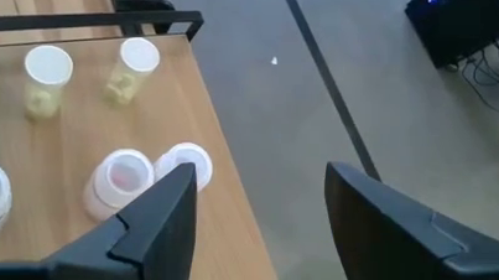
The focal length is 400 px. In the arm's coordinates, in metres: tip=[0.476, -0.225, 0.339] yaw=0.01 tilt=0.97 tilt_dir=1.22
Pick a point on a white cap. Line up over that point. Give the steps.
White cap: at (46, 63)
Where the gripper would land: (110, 271)
Gap right in the image ≈ -0.067 m
Gap up in the image ≈ 0.102 m
Image right, in the arm's axes = (cos(yaw), sin(yaw)) = (cos(0.01), sin(0.01)) = (1.000, 0.010)
Image up, in the arm's axes = (-sin(yaw), cos(yaw)) = (-0.010, 1.000)
Move = gap right · image right + gap up · image up = -0.067 · (1.000, 0.010) + 0.102 · (-0.010, 1.000) = (-0.068, 0.101) m
New position = tip + move = (0.476, -0.225) + (-0.068, 0.101) = (0.408, -0.124) m
Length of the move = √((-0.068)² + 0.101²) = 0.122 m
Lined up to begin with (within 0.02 m)? 0.122 ≥ 0.02, so no
